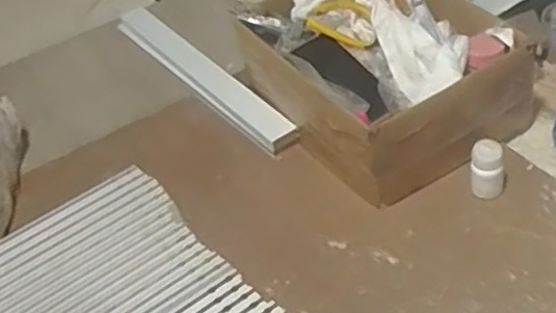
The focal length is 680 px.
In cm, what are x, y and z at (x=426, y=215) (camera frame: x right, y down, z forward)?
(17.2, 6.8, 77.8)

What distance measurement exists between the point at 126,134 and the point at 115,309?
359mm

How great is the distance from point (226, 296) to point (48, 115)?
52.0 centimetres

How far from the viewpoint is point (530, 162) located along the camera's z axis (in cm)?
80.7

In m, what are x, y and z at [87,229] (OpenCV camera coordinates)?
(-0.214, 0.086, 0.835)

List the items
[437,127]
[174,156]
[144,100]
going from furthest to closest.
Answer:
[144,100] → [174,156] → [437,127]

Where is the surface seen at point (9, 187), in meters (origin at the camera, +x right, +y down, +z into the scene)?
(-0.334, 0.043, 0.945)

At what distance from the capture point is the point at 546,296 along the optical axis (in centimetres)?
66.0

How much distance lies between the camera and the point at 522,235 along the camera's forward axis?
2.370ft

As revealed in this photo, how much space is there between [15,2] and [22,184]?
0.634 m

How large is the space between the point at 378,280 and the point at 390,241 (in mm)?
55

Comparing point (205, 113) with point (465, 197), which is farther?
point (205, 113)

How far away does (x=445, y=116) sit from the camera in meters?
0.766

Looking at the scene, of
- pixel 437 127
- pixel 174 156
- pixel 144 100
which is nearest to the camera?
pixel 437 127

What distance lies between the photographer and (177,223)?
82.0 cm

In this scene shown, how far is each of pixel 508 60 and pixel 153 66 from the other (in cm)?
59.1

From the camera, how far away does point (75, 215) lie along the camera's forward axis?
2.802 ft

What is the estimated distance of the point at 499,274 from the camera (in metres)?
0.691

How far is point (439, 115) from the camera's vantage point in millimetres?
761

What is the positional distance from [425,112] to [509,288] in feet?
0.699

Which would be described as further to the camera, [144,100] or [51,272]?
[144,100]

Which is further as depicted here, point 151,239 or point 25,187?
point 25,187

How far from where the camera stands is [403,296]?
70.2 cm
